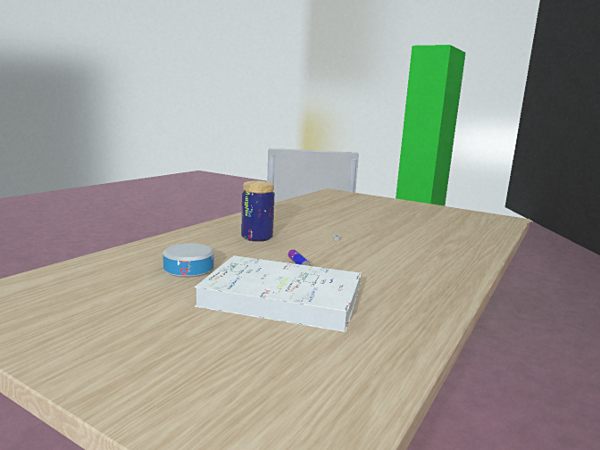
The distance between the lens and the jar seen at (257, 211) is 95 centimeters.
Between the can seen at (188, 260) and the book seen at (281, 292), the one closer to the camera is the book.
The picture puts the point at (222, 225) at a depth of 109 centimeters.
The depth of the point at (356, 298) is 72 centimeters.
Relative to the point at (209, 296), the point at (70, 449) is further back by 76 centimeters.
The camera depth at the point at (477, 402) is 178 centimeters.
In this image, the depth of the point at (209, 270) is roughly 78 centimeters.
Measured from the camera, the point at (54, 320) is 59 centimeters away.
